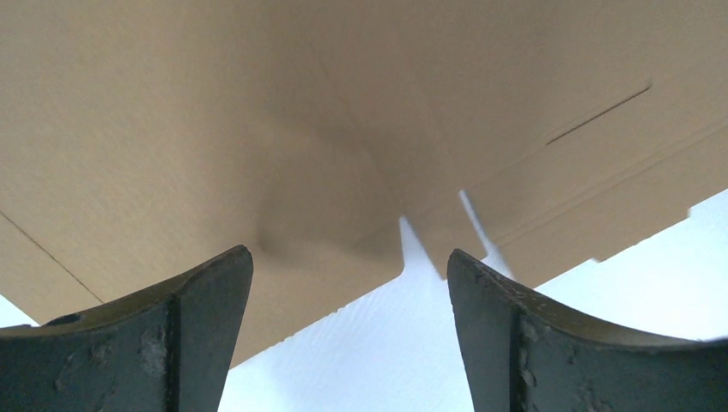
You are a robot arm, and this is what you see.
**Question:** left or right for the sheet seen at [258, 112]
**Answer:** left

